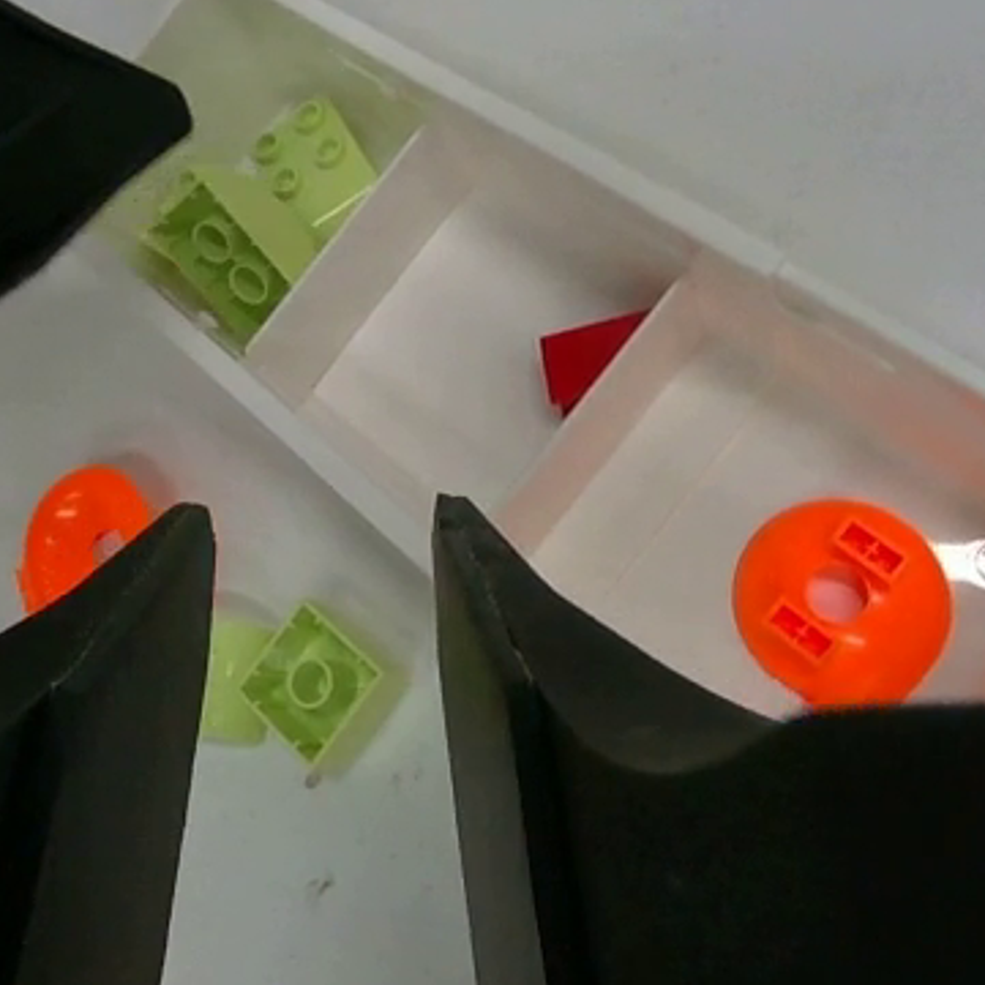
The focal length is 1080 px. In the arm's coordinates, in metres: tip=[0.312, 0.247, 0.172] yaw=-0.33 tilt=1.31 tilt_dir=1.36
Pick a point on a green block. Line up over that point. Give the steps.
Green block: at (309, 156)
Where the gripper would land: (591, 673)
Offset right in the picture ≈ -0.065 m
Offset up in the picture ≈ 0.155 m
Picture right, in the arm's axes = (cos(yaw), sin(yaw)) = (cos(-0.33), sin(-0.33)) = (0.946, -0.324)
Picture up, in the arm's axes = (-sin(yaw), cos(yaw)) = (0.324, 0.946)
Move = offset right × picture right + offset up × picture up = -0.065 × (0.946, -0.324) + 0.155 × (0.324, 0.946) = (-0.011, 0.168) m
Goal = tip + move = (0.312, 0.247) + (-0.011, 0.168) = (0.301, 0.415) m
Length of the move = √((-0.011)² + 0.168²) = 0.168 m
Lined up already (within 0.02 m)? 0.168 ≥ 0.02, so no
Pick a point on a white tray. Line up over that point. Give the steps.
White tray: at (765, 391)
Where the gripper would land: (591, 673)
Offset right in the picture ≈ 0.053 m
Offset up in the picture ≈ 0.065 m
Picture right, in the arm's axes = (cos(yaw), sin(yaw)) = (cos(-0.33), sin(-0.33)) = (0.946, -0.324)
Picture up, in the arm's axes = (-sin(yaw), cos(yaw)) = (0.324, 0.946)
Move = offset right × picture right + offset up × picture up = 0.053 × (0.946, -0.324) + 0.065 × (0.324, 0.946) = (0.071, 0.044) m
Goal = tip + move = (0.312, 0.247) + (0.071, 0.044) = (0.383, 0.291) m
Length of the move = √(0.071² + 0.044²) = 0.084 m
Lined up already (within 0.02 m)? 0.084 ≥ 0.02, so no
